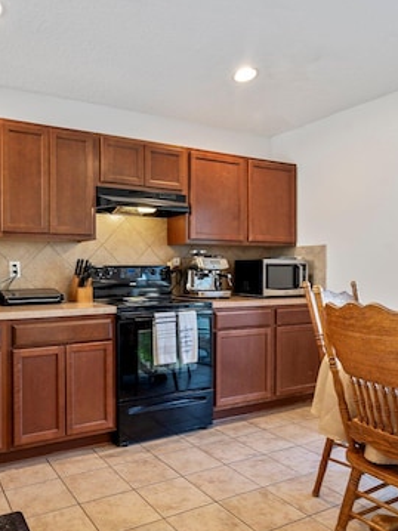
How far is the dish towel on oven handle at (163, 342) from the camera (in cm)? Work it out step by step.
Endpoints: (164, 312), (165, 365)
True size ~ 36.1 cm
Size in pixels = sqrt((165 - 164)**2 + (365 - 312)**2) = 53 px
Focal length ~ 440 px
Distance from the camera = focal length * true size / size in pixels = 440 * 36.1 / 53 = 299.7 cm
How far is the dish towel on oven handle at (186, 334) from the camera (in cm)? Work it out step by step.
Endpoints: (187, 310), (188, 364)
True size ~ 37.5 cm
Size in pixels = sqrt((188 - 187)**2 + (364 - 310)**2) = 54 px
Distance from the camera = focal length * true size / size in pixels = 440 * 37.5 / 54 = 305.6 cm
